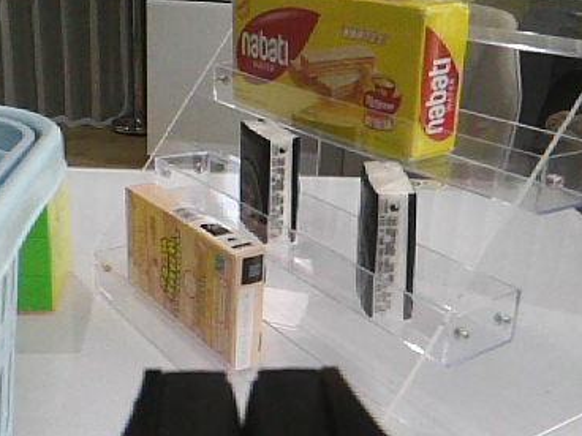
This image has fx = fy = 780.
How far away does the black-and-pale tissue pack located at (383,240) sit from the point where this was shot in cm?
41.4cm.

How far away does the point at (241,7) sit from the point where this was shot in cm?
57.5cm.

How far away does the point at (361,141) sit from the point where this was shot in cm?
50.2cm.

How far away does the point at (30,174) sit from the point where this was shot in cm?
28.8cm.

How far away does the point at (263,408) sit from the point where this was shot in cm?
10.4cm.

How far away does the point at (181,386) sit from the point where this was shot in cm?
10.6cm.

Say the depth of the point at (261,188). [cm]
51.4cm.

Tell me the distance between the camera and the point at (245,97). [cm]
58.9cm.

